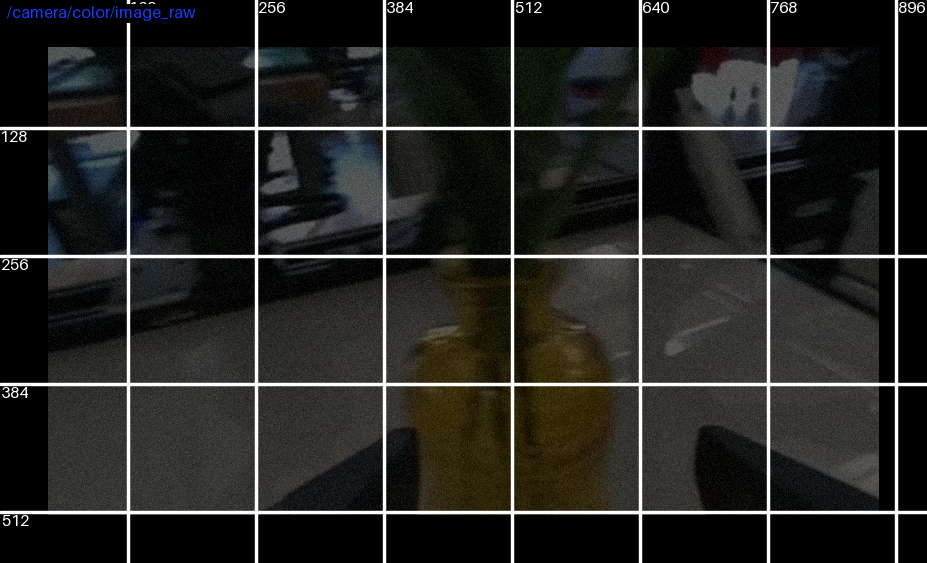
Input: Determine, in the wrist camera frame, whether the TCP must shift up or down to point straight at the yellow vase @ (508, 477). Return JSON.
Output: {"result": "down"}
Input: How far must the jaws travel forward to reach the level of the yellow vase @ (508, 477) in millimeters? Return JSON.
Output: {"result_mm": 43}
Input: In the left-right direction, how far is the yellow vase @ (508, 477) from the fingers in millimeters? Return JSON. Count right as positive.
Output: {"right_mm": -9}
